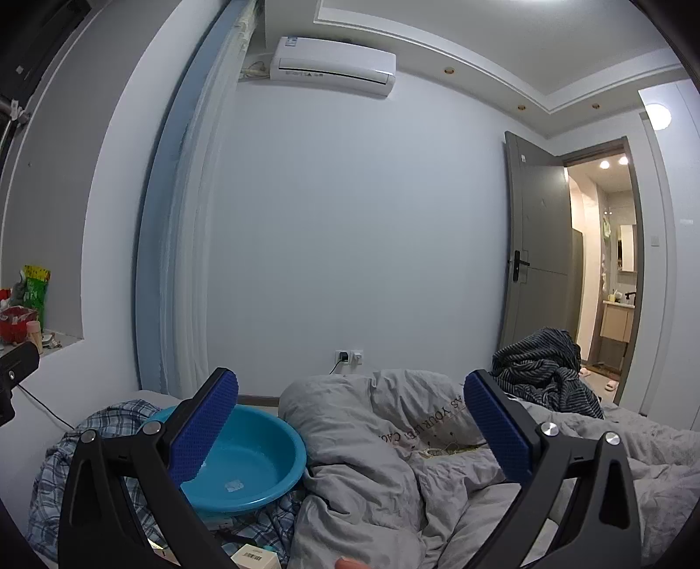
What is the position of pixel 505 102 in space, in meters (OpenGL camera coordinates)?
(1.367, 1.650, -1.603)

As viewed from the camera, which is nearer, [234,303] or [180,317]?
[180,317]

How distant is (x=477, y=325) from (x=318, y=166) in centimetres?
153.0

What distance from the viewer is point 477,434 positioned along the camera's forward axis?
48.2cm

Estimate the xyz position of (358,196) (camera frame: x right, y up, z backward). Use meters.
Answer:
(0.060, 0.570, -1.538)

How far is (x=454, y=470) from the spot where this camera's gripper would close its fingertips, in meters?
0.438

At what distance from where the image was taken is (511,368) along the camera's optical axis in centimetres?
77.6

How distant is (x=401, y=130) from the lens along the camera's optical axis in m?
1.547

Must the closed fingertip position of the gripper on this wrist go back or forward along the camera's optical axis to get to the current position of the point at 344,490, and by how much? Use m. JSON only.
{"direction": "forward", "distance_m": 0.214}

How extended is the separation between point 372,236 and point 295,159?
2.148ft

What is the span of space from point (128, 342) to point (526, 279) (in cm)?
242.3

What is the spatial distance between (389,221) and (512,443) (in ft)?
5.274

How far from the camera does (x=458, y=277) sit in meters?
1.726

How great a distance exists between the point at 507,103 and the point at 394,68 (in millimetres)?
1131

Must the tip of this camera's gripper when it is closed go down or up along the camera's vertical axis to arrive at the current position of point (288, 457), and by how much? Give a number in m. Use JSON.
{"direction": "down", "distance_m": 0.297}

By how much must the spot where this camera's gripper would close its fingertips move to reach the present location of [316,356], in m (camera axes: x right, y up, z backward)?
(-0.196, -0.350, -1.452)

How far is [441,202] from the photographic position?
5.411 feet

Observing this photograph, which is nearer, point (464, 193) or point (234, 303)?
point (234, 303)

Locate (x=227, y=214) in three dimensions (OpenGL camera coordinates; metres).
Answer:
(-0.698, 0.449, -1.393)

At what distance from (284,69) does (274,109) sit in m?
0.293

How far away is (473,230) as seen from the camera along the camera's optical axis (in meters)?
1.719

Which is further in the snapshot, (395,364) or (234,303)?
(395,364)

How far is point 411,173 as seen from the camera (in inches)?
62.56

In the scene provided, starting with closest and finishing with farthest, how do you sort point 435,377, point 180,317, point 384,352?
1. point 435,377
2. point 180,317
3. point 384,352

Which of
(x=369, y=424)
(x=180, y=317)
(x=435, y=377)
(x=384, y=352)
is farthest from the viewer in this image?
(x=384, y=352)

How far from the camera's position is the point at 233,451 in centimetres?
51.3

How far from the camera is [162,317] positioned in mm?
816
